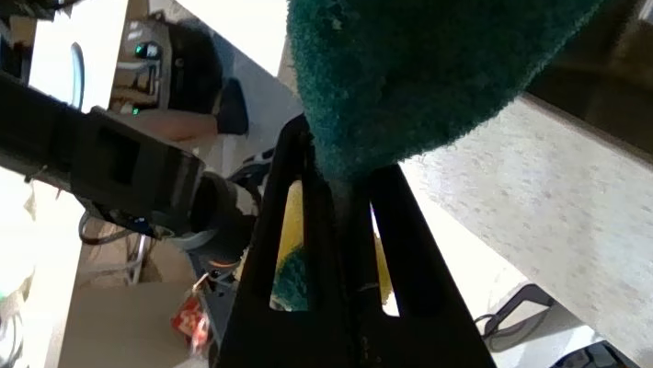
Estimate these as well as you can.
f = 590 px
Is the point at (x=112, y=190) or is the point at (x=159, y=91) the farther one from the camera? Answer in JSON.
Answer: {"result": "point at (x=159, y=91)"}
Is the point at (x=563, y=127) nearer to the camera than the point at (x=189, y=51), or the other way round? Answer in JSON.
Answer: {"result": "point at (x=563, y=127)"}
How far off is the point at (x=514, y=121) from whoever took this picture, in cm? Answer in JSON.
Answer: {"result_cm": 40.4}
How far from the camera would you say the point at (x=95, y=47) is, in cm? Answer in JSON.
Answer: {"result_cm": 119.0}
